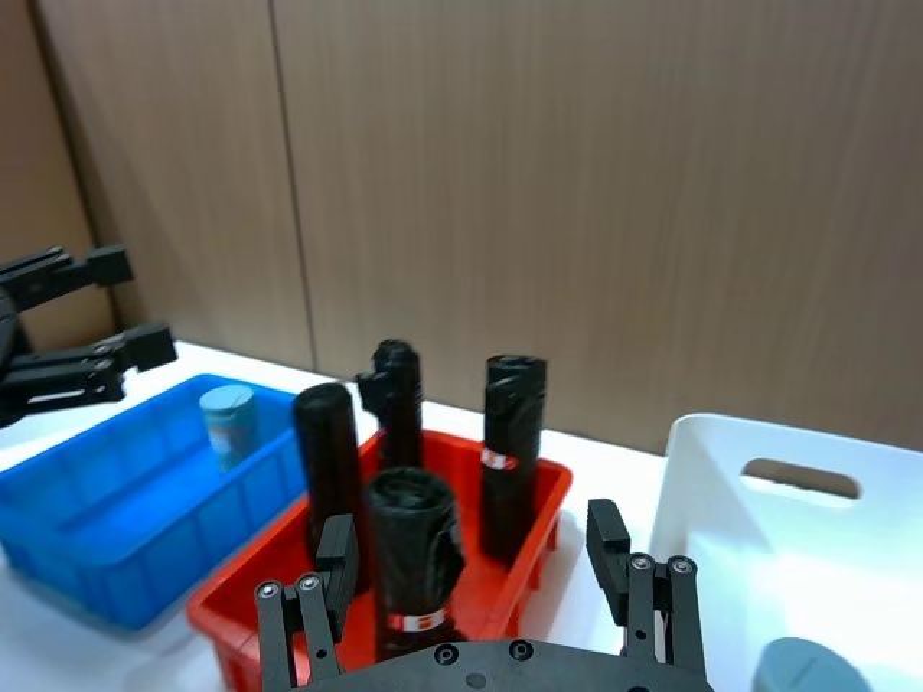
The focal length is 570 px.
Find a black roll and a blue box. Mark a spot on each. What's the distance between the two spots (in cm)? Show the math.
Black roll: pixel (514, 395), depth ≈ 40.5 cm
Blue box: pixel (126, 512), depth ≈ 51.4 cm
Offset across the image ≈ 36.2 cm
Depth offset = 51.4 - 40.5 = 10.9 cm
Straight-line distance = √(offset across the image² + depth offset²) = √(36.2² + 10.9²) = 37.8 cm
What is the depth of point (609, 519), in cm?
14.8
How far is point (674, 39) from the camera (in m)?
0.449
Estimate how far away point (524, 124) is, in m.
0.528
